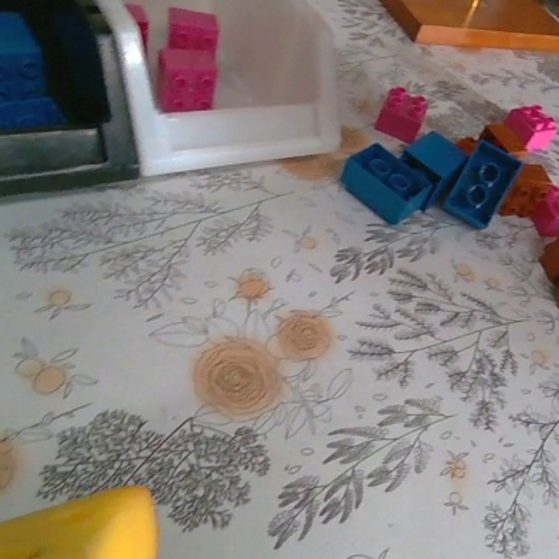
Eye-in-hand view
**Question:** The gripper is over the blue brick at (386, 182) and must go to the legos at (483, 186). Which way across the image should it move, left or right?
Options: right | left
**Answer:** right

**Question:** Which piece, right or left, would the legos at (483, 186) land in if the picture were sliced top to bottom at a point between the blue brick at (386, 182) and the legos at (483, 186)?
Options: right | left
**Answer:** right

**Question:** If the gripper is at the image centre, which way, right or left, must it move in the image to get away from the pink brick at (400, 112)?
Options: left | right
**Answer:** left

